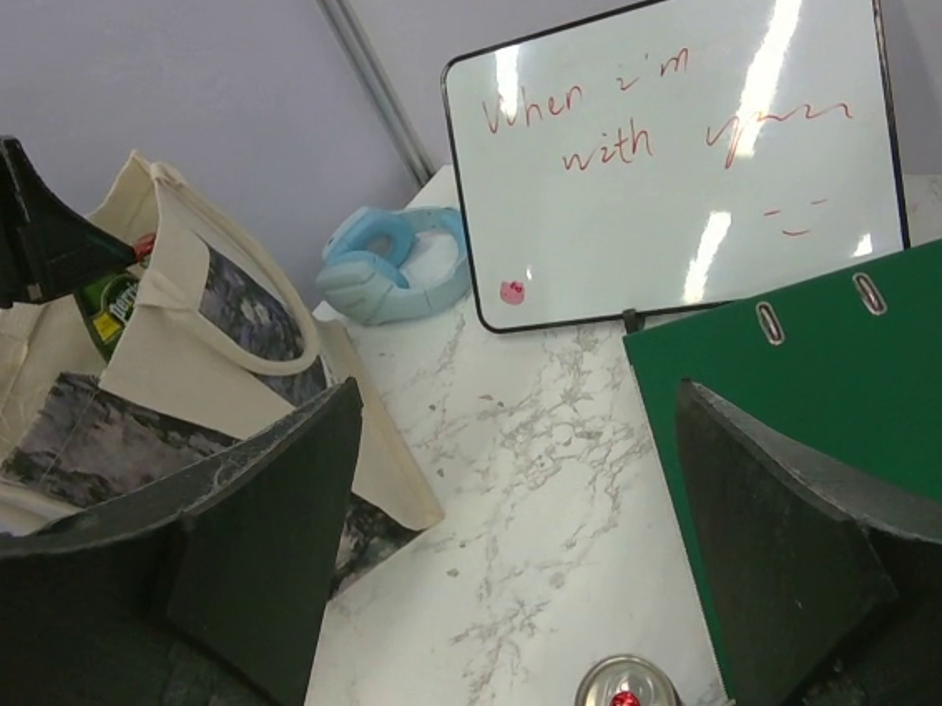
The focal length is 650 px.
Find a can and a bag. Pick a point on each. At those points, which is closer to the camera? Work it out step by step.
Can: pixel (623, 680), depth ≈ 32.1 cm
Bag: pixel (221, 349), depth ≈ 47.5 cm
Compare the depths: 32.1 < 47.5
Answer: can
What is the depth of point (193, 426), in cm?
48.5
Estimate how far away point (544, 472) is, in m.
0.584
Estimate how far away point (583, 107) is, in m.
0.644
